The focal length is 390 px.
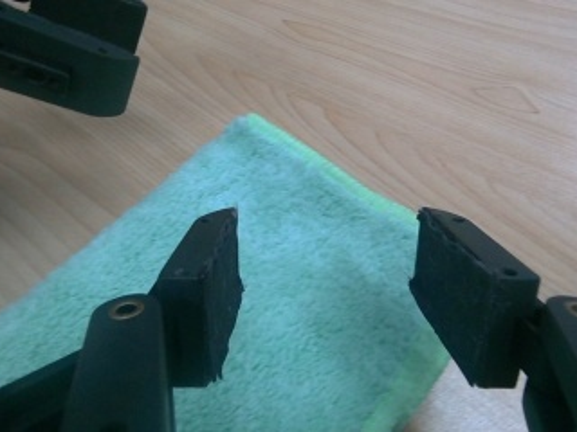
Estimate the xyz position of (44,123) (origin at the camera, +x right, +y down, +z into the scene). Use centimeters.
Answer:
(-13.6, -5.2, 21.9)

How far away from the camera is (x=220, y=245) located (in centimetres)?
8.2

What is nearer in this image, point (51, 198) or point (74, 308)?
point (74, 308)

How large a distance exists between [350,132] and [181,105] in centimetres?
9.4

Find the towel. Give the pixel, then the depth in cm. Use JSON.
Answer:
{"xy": [291, 193], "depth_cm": 15.6}

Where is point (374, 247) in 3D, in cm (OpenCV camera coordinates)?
(2.9, 1.1, 13.5)

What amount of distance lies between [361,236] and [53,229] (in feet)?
0.443

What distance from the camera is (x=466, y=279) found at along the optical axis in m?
0.076

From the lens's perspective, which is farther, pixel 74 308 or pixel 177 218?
pixel 177 218

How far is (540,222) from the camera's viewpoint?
147 mm

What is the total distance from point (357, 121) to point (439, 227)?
0.365 feet

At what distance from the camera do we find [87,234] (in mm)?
171

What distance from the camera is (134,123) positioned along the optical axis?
20.9cm

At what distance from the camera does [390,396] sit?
0.351 ft

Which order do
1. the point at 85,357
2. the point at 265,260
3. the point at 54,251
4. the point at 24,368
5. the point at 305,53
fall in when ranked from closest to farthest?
the point at 85,357
the point at 24,368
the point at 265,260
the point at 54,251
the point at 305,53

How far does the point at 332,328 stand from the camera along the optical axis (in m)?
0.127

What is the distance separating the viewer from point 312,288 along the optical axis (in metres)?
0.136

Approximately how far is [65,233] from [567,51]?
26.1cm
